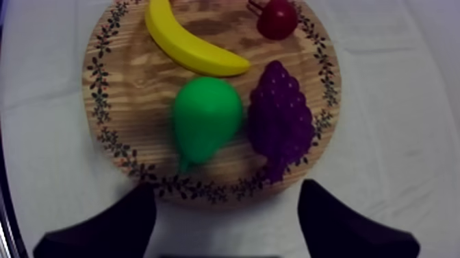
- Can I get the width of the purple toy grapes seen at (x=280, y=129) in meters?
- 0.064 m
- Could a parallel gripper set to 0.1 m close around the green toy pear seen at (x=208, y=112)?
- yes
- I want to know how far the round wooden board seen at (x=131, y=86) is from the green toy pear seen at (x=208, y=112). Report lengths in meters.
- 0.098 m
